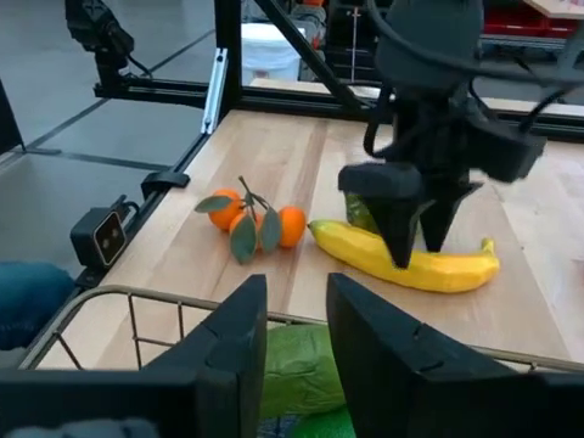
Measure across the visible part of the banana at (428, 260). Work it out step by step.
Actual span ~ 16.5 cm
Opposite edges: (322, 248), (497, 269)
Span in pixels = sqrt((497 - 322)**2 + (269 - 248)**2) = 176 px
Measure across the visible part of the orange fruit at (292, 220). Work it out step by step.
Actual span ~ 4.2 cm
Opposite edges: (292, 206), (292, 246)
Span in pixels = 246 - 206 = 40 px
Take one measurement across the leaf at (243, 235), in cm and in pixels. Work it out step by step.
Actual span ~ 4.5 cm
Opposite edges: (243, 218), (243, 263)
Span in pixels = 263 - 218 = 45 px
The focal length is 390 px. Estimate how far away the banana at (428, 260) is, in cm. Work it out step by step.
Distance from the camera = focal length * actual span / span in pixels = 390 * 16.5 / 176 = 36.6 cm
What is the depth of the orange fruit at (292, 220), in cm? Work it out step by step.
Distance from the camera = focal length * actual span / span in pixels = 390 * 4.2 / 40 = 41.0 cm
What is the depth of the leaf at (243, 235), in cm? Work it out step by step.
Distance from the camera = focal length * actual span / span in pixels = 390 * 4.5 / 45 = 39.0 cm
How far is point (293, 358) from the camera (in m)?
0.163
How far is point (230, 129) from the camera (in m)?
0.660
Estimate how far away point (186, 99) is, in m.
0.741
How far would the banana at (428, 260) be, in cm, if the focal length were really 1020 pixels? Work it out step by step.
Distance from the camera = focal length * actual span / span in pixels = 1020 * 16.5 / 176 = 95.6 cm
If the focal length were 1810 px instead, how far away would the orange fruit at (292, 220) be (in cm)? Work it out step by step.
Distance from the camera = focal length * actual span / span in pixels = 1810 * 4.2 / 40 = 190.1 cm
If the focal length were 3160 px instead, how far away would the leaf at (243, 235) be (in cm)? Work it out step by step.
Distance from the camera = focal length * actual span / span in pixels = 3160 * 4.5 / 45 = 316.0 cm
